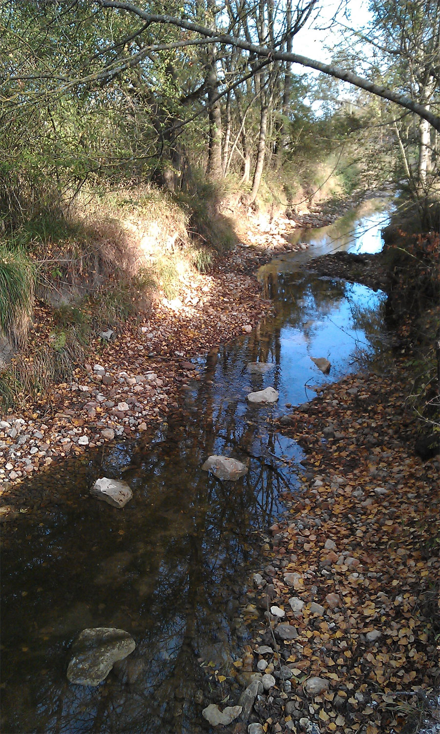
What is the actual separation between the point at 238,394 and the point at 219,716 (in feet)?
15.4

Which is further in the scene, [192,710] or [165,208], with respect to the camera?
[165,208]

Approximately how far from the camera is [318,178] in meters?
26.1

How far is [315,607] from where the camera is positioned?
12.2 ft

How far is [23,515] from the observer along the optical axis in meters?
4.79

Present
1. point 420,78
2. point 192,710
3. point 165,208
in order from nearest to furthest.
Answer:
point 192,710 < point 420,78 < point 165,208

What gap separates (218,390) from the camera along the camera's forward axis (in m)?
7.45

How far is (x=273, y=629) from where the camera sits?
3596 millimetres

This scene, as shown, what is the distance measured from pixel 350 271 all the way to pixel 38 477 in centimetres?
1098

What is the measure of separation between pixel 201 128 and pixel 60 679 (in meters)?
11.7

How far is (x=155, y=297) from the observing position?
31.3 feet

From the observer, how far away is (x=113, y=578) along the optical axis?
4.09 metres

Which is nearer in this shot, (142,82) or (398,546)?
(398,546)

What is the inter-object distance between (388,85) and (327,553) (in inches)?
286

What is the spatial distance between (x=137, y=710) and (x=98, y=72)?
17.9ft

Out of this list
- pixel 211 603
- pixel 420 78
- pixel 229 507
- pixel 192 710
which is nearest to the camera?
pixel 192 710

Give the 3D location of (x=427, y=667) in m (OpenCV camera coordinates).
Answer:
(1.28, 1.86, 2.92)

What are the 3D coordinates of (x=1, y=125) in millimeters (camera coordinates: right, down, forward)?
(-2638, -2919, 5719)

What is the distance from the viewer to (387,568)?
3.85 m

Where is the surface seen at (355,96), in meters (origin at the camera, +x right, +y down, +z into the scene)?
(2.89, -5.77, 10.09)

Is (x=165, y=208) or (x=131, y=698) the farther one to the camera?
(x=165, y=208)

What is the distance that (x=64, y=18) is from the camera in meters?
5.75

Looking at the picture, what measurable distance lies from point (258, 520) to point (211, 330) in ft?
17.4
